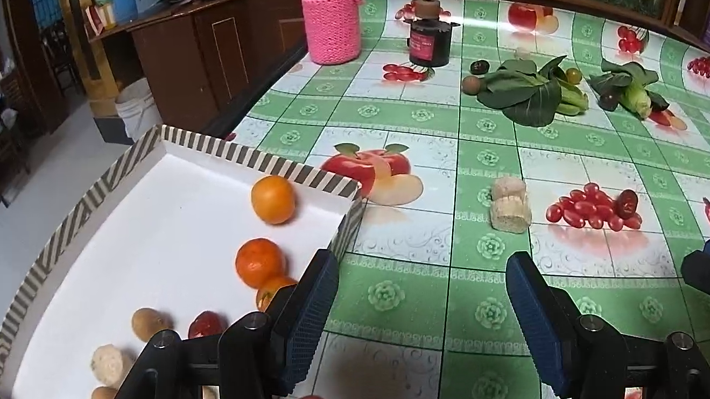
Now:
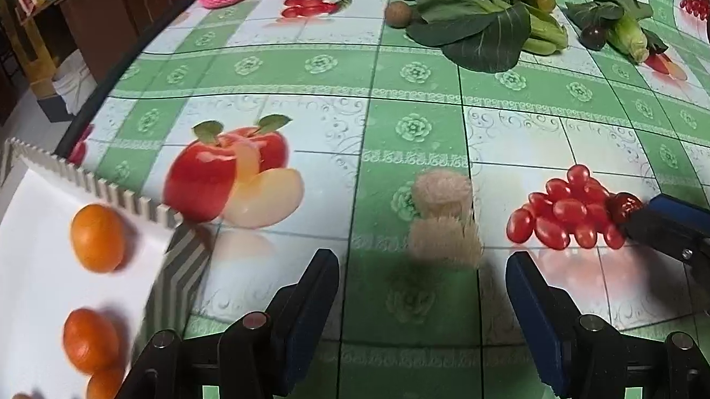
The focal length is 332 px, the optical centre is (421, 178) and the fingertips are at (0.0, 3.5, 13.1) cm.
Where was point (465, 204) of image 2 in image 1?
[522, 199]
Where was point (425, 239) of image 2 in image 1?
[499, 215]
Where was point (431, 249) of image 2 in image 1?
[502, 221]
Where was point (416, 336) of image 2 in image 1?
[495, 266]
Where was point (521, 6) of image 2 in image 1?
[556, 80]
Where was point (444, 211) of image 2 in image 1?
[510, 201]
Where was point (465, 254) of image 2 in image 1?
[522, 225]
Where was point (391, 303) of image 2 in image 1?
[479, 247]
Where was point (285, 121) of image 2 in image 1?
[404, 148]
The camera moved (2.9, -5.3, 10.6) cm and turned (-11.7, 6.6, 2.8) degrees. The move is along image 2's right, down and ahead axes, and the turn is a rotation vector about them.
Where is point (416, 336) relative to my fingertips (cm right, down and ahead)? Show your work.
In image 1: (495, 266)
Lens distortion: small
Corrected for the turn = (495, 266) rotated by (11.7, -6.6, -2.8) degrees = (456, 193)
Parallax in y = 193 - 336 = -143 px
Pixels from centre = 193 - 178 = 15 px
Depth = (focal length * move down - pixels from centre * move ahead) / parallax = (332 * (-5.3) - 15 * 10.6) / (-143) = (-1759.6 - 159) / (-143) = -1918.6 / (-143) = 13.4 cm
Right of the camera: about -0.2 cm
Down from the camera: about 6.9 cm
From the fingertips = (right, down, depth) - fingertips = (-0.2, 6.9, 13.4) - (0.0, 3.5, 13.1) = (-0.2, 3.4, 0.3) cm
Would the fingertips close on that exact spot? no
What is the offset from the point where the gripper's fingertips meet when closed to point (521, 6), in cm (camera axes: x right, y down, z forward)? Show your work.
In image 1: (556, 80)
Lens distortion: too large to triangulate
Depth: about 21.8 cm
Right of the camera: about 7.6 cm
Down from the camera: about -13.0 cm
From the fingertips = (right, down, depth) - fingertips = (7.6, -13.0, 21.8) - (0.0, 3.5, 13.1) = (7.6, -16.5, 8.7) cm
Would the fingertips close on that exact spot? no
